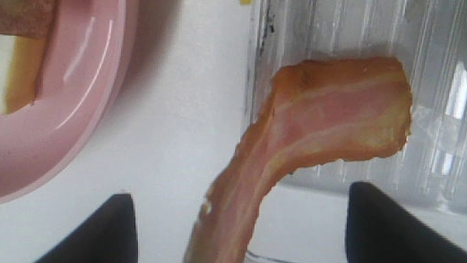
L/R of the round pink plate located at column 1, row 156 w.r.t. gripper = left
the round pink plate forward separation from fingertips along the gripper's axis = 9.4 cm
